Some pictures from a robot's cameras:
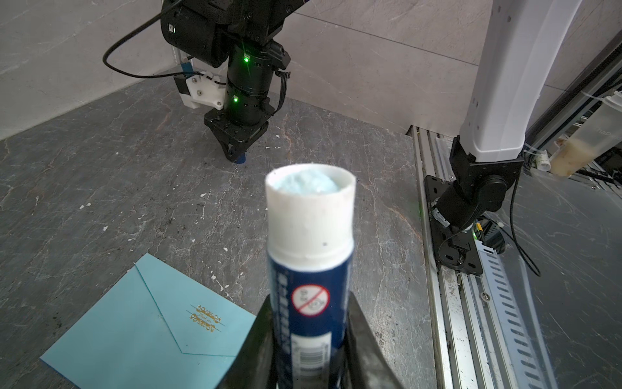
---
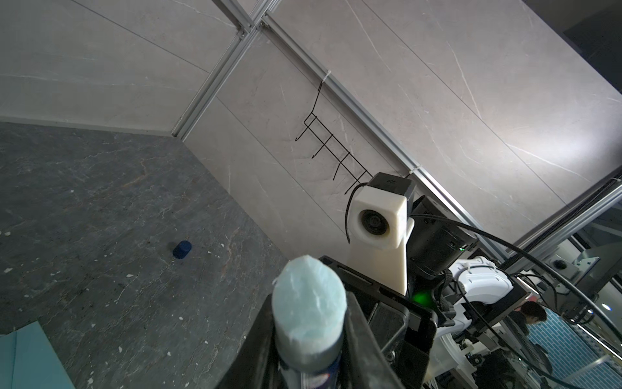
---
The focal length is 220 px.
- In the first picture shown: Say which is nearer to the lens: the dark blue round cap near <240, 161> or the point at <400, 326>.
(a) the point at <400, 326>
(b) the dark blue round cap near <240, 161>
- a
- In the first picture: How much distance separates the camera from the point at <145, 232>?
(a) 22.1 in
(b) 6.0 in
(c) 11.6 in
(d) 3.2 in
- c
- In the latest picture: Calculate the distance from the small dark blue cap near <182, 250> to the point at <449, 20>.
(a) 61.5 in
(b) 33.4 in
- b
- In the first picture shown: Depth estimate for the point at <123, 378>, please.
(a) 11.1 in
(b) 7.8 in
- b
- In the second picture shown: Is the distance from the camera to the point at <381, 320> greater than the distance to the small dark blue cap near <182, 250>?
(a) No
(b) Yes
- a
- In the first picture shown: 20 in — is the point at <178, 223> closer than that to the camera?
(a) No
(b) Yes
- b
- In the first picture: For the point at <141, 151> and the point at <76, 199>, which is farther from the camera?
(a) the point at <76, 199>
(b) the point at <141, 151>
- b
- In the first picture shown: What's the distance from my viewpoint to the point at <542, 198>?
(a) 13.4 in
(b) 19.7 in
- b
